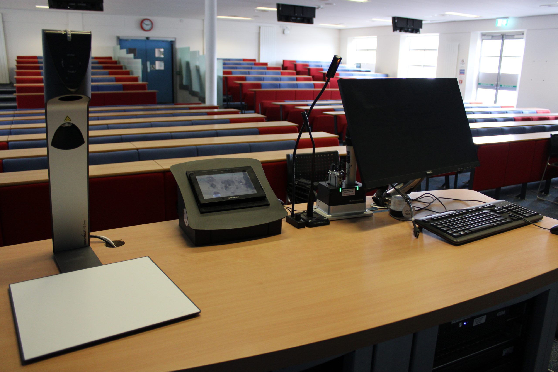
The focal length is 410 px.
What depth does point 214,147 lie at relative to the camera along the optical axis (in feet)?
11.0

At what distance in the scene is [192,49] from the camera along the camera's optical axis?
49.4 feet

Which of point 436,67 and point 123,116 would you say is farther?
point 436,67

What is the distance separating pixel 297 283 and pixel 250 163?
1.77 ft

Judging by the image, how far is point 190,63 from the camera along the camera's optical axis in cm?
1095

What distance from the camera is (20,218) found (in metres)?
2.16

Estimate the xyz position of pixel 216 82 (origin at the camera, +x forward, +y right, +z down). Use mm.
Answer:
(8430, -1281, -2112)

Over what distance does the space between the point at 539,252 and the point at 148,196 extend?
6.45 feet

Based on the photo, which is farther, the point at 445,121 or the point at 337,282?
the point at 445,121

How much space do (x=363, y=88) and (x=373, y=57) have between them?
16783mm

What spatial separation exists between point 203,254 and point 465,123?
1143 millimetres

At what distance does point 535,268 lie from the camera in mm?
1151

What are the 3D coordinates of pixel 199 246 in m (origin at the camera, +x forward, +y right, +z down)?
(1.27, -0.24, 0.19)

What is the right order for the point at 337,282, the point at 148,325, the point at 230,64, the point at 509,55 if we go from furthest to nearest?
1. the point at 230,64
2. the point at 509,55
3. the point at 337,282
4. the point at 148,325

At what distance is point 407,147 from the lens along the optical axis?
1442 millimetres

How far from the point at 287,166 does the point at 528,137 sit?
352 cm

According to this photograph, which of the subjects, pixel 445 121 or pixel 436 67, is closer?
pixel 445 121

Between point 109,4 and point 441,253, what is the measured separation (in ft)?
38.9

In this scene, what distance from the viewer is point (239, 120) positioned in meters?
5.13

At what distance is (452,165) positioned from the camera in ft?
5.11

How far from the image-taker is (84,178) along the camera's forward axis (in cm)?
114

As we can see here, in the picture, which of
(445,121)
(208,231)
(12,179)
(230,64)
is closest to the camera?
(208,231)

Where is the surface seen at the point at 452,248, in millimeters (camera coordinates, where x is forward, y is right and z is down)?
(1295, 544, 198)
